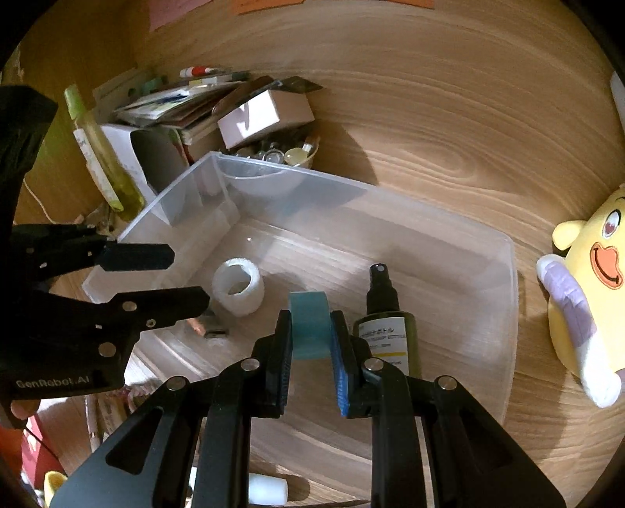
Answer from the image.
> distance from camera to the surface at (161,323)?
Depth: 96 mm.
> distance from camera to the surface at (197,249)?
Depth: 211 mm.
> distance from camera to the surface at (282,231)?
Depth: 231 mm.
